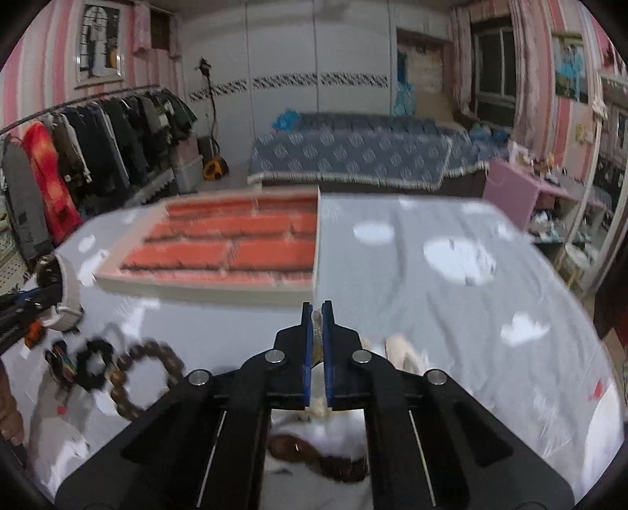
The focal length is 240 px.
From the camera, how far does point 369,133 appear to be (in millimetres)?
1327

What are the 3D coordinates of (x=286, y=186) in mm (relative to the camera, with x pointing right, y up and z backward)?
(-173, 398, -1480)

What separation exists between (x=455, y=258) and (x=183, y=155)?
2.95m

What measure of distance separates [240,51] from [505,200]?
3.47 meters

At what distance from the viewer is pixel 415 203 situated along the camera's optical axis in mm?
414

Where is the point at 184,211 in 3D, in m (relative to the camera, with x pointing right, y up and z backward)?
(-0.262, 0.077, -0.439)

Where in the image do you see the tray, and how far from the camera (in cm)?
[204, 288], 23.1 cm

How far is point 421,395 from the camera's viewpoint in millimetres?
62

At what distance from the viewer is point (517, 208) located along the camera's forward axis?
1.13 m

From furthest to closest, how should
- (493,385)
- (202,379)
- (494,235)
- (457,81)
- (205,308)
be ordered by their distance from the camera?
(457,81)
(494,235)
(205,308)
(493,385)
(202,379)

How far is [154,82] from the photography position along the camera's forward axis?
6.485 feet

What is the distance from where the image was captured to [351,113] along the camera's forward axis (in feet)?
9.53

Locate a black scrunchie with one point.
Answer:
[93,363]

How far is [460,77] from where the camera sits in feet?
6.85

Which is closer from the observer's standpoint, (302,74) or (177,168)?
(177,168)

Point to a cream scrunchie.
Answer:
(315, 321)

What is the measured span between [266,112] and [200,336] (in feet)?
11.16

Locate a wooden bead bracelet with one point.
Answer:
(135,377)

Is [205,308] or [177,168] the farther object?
[177,168]

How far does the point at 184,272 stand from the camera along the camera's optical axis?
29.4 cm

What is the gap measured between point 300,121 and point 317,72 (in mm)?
917
